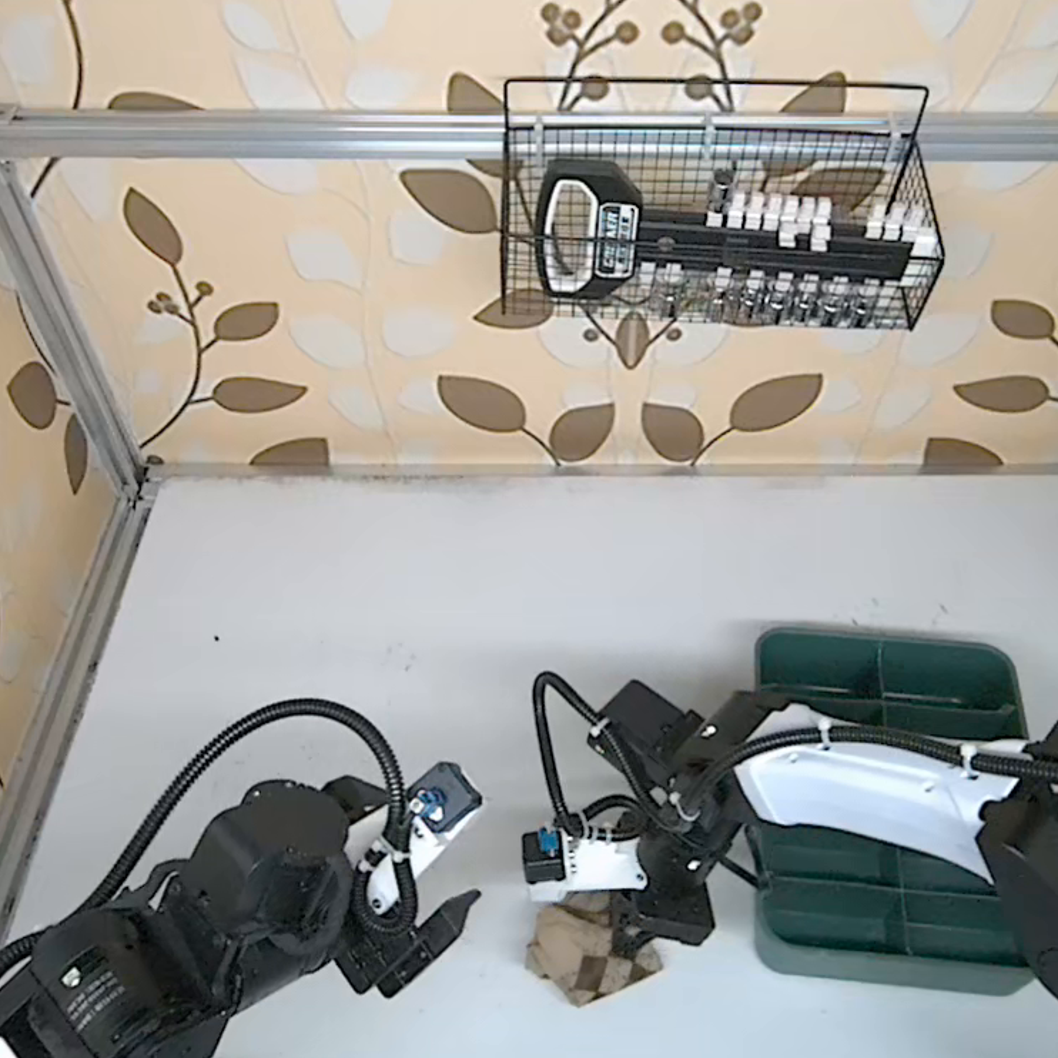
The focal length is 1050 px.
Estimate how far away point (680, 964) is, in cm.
86.4
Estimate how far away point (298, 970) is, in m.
0.559
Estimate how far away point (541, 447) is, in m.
1.240
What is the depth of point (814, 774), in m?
0.617
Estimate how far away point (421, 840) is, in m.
0.586
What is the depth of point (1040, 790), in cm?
53.7
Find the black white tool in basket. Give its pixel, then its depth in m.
(752, 250), 0.840 m
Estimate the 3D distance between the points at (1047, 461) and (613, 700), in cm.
77.0
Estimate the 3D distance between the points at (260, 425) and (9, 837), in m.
0.507
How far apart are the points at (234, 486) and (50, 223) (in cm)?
33.2
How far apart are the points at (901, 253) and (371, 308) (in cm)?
53.4
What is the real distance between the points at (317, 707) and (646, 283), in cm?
48.0
